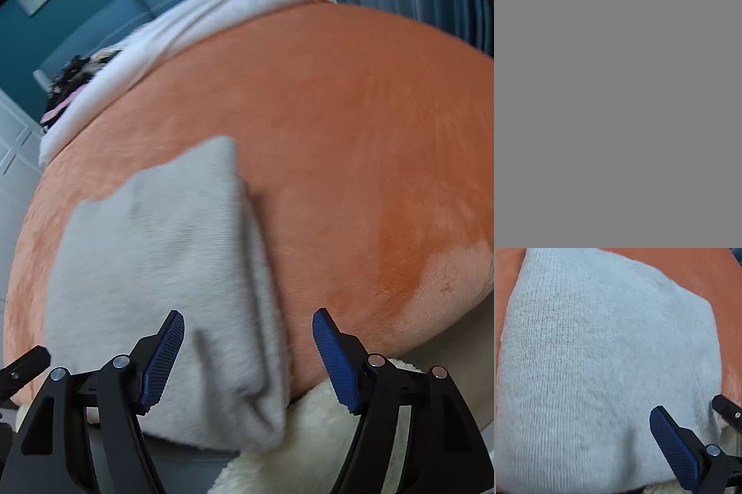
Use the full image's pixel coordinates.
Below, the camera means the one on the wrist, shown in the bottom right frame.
The estimated depth of the point at (718, 307) from the camera is 17.2 inches.
The estimated depth of the point at (590, 458) from the camera is 5.3 inches.
The estimated depth of the point at (530, 367) from the camera is 5.1 inches.
The estimated depth of the point at (662, 414) from the camera is 4.6 inches.
The estimated depth of the point at (616, 437) from the camera is 6.0 inches.
The estimated depth of the point at (610, 484) from the camera is 5.6 inches.
The point at (570, 322) is at a depth of 6.0 inches.
